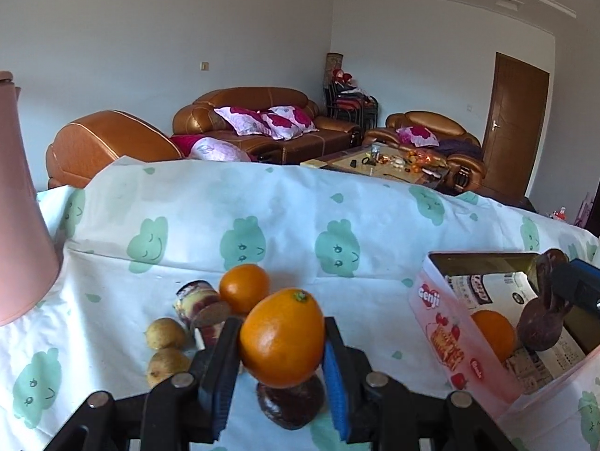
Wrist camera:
how wide is the orange seen at (281, 340), more than 6.2 cm?
A) No
B) Yes
A
From where this photo was taken, how far away is the orange seen at (281, 340)?
A) 4.4 cm
B) 1.0 cm
C) 9.4 cm
D) 2.0 cm
C
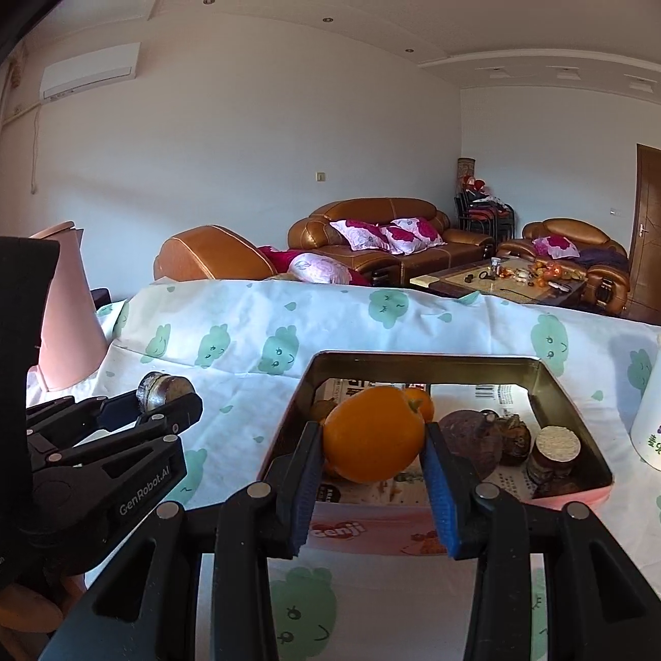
how wide is the round orange fruit seen at (372, 432), more than 2.4 cm?
A) Yes
B) No
A
From where this photo was taken, how far away is the pink tin box?
A) 13.5 cm
B) 6.5 cm
A
